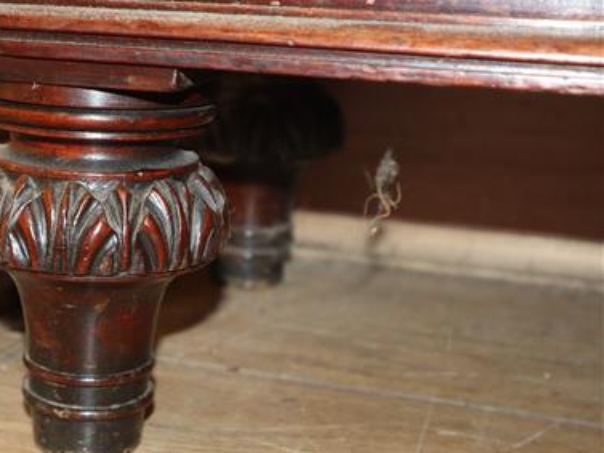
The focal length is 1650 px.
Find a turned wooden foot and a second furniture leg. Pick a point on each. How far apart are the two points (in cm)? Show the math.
Turned wooden foot: at (90, 244), depth ≈ 78.1 cm
Second furniture leg: at (265, 167), depth ≈ 115.1 cm
Gap in the image plane ≈ 11.8 cm
Depth gap = 115.1 − 78.1 = 37.0 cm
Total distance = √(gap in the image plane² + depth gap²) = √(11.8² + 37.0²) = 38.8 cm
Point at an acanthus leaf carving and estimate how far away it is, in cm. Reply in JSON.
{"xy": [90, 221], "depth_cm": 78.0}
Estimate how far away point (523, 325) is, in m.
1.130
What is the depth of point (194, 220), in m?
0.802
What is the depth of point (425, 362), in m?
1.048
